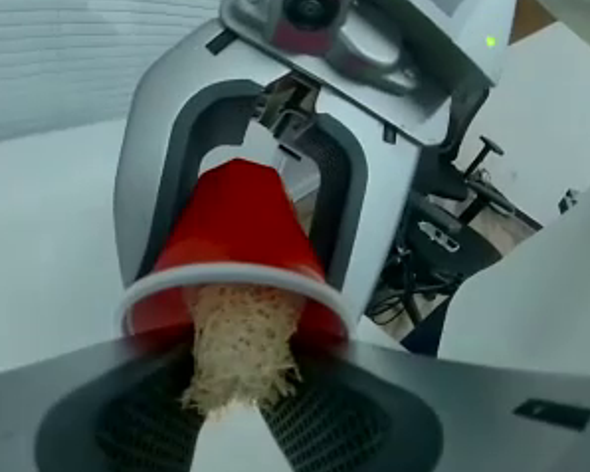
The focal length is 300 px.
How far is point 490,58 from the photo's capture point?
0.342 feet

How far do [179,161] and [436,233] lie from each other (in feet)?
4.470

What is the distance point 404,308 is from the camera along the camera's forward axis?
1.545m

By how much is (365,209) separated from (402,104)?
48mm

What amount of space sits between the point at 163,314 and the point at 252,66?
0.318ft

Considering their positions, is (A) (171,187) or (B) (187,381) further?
(A) (171,187)

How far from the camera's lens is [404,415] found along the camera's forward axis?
0.161ft

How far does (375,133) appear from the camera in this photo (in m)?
0.121

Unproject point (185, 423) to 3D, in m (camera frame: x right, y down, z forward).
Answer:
(-0.030, 0.058, 0.082)

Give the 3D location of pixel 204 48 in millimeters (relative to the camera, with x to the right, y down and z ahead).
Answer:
(-34, -75, 100)

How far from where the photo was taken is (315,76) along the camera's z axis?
0.362ft

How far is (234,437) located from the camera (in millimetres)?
231

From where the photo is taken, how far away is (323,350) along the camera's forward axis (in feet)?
0.242

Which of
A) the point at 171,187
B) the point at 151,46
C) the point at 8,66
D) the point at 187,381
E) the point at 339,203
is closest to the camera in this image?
the point at 187,381

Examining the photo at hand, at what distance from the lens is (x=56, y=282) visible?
0.765 ft

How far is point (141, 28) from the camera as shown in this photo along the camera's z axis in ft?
1.373

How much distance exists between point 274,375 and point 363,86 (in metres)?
0.110

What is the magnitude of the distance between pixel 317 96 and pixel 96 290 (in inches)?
10.51

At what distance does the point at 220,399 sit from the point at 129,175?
0.082 metres

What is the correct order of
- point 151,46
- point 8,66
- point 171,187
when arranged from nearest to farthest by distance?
point 171,187 → point 8,66 → point 151,46

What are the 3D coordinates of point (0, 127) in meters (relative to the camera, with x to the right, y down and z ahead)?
(-0.480, -0.157, 0.319)

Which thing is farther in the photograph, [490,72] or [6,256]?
[6,256]

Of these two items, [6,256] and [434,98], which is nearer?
[434,98]
